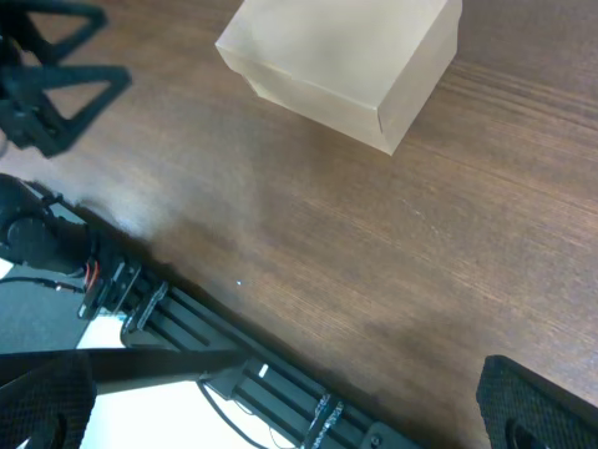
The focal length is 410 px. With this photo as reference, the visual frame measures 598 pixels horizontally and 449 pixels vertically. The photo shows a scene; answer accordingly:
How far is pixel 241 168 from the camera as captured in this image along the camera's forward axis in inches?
19.23

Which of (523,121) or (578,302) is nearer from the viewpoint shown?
(578,302)

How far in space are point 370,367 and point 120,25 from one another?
629 mm

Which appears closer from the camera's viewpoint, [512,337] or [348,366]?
[512,337]

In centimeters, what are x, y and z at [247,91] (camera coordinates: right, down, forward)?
(-6.7, -17.0, 51.7)

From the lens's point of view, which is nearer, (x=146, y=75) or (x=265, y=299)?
(x=265, y=299)

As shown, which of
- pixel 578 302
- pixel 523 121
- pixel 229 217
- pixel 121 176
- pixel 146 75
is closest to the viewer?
pixel 578 302

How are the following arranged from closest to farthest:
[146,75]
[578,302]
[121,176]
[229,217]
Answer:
[578,302], [229,217], [121,176], [146,75]

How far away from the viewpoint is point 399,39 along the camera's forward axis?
34.6 cm

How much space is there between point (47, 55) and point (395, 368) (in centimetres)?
42.5

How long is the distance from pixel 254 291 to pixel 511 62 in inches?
14.06

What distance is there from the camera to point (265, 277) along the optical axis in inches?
17.36

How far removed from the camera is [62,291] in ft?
1.724

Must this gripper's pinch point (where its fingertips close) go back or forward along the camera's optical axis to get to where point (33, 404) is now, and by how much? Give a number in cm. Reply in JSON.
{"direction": "back", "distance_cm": 2.4}

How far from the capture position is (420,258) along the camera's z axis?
394 millimetres

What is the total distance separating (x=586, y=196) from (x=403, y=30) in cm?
21.8

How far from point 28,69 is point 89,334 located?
34.4 cm

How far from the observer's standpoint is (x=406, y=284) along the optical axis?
1.285ft

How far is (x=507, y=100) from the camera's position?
16.01 inches

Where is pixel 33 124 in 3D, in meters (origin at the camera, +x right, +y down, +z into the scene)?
(-0.189, -0.071, 0.279)

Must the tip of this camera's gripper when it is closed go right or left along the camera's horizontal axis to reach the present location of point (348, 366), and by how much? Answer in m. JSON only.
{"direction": "right", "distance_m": 0.050}

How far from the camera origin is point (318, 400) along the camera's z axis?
0.371m

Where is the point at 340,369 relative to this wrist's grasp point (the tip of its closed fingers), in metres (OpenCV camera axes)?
(0.043, 0.105, 0.296)

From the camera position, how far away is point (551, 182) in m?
0.374

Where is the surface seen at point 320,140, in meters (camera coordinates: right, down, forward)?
(0.025, -0.096, 0.464)

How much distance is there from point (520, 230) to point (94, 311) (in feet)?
1.520

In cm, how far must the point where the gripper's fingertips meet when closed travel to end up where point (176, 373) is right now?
25.4
